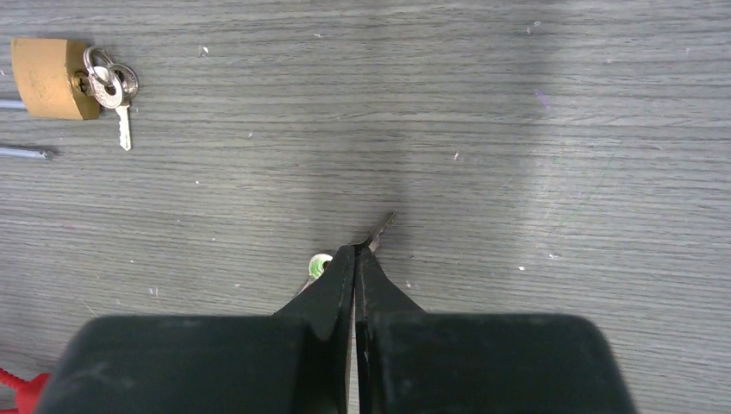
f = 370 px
What distance separates the spot at 260,83 from the camera? 14.1 centimeters.
Depth of the spot at 290,229 from the viewer? 15.6 centimeters.
Compute the norm of the vector from the spot at 639,132 to the spot at 447,116. 6.4 centimeters.
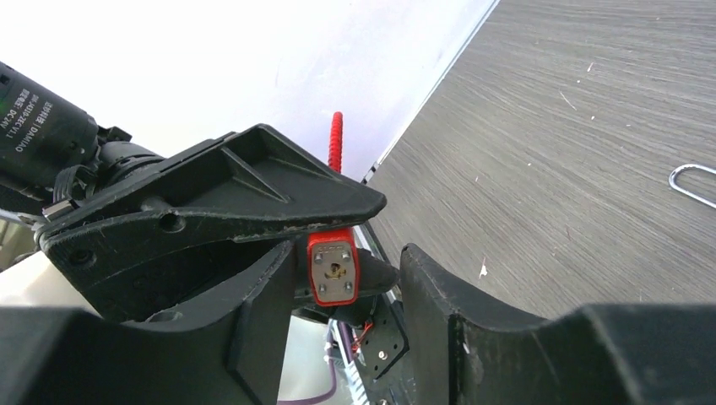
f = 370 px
What distance separates the spot at 295,278 from the camera? 14.3 centimeters.
Depth of the spot at 511,300 from the viewer? 35.3 centimeters.
Compute the norm of the vector from the spot at 235,306 to the spot at 295,278. 6.3 centimeters.
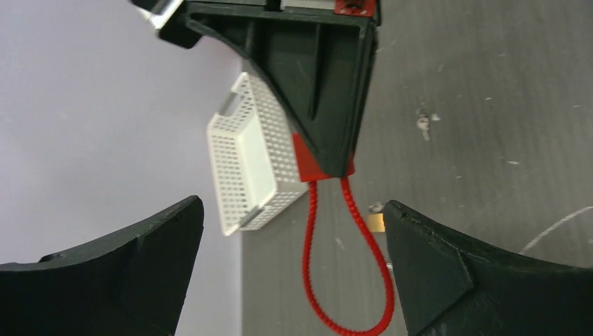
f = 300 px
What distance separates the spot at 491,141 from the camera? 33.5 centimeters.
Depth of the spot at 535,246 from the viewer? 29.6 centimeters.
Compute the norm of the vector from the spot at 79,297 to the spot at 101,311. 1.0 centimeters.
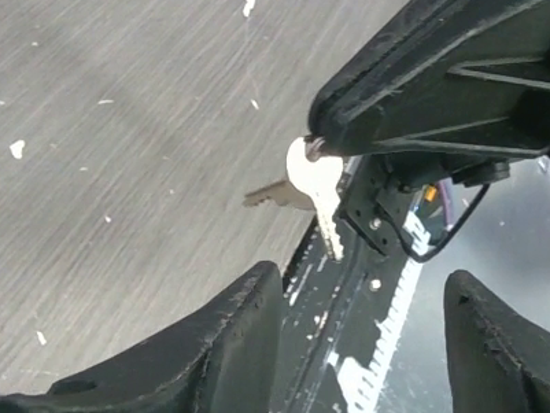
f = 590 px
What distance separates the spot at 414,270 from the camera? 56.6 centimeters.
Depth of the spot at 192,229 from the viewer? 41.9 centimeters.
Compute the norm of the vector from the spot at 432,188 to the spot at 501,15. 49.5 centimeters.
